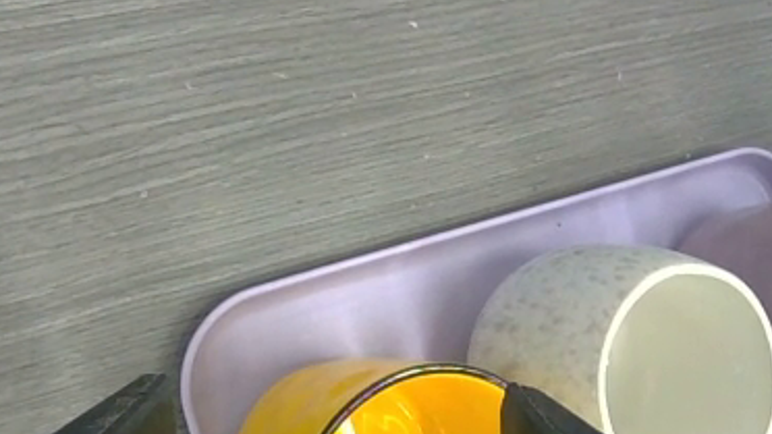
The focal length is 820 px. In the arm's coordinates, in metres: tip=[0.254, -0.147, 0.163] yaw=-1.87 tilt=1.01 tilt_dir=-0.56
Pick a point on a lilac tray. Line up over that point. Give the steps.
Lilac tray: at (403, 300)
Where the gripper would land: (184, 379)
Offset right in the image ≈ 0.084 m
Offset up in the image ≈ 0.030 m
Image right, in the arm's axes = (cos(yaw), sin(yaw)) = (cos(-1.87), sin(-1.87)) = (-0.295, -0.956)
Image up, in the arm's axes = (-sin(yaw), cos(yaw)) = (0.956, -0.295)
Move = offset right * image right + offset up * image up = 0.084 * (-0.295, -0.956) + 0.030 * (0.956, -0.295) = (0.004, -0.089) m
Target = tip + move = (0.254, -0.147) + (0.004, -0.089) = (0.258, -0.236) m
Distance to move = sqrt(0.004^2 + (-0.089)^2) = 0.089 m
Lined up already (within 0.02 m)? 0.089 >= 0.02, so no
